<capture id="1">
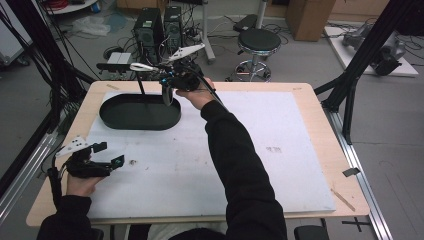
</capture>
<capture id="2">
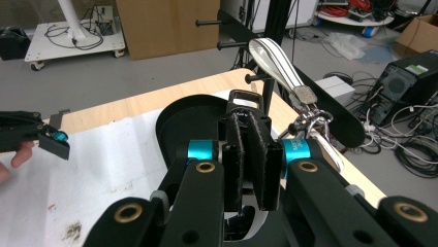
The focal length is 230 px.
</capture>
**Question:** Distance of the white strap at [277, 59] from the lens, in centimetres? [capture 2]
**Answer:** approximately 18.9 centimetres

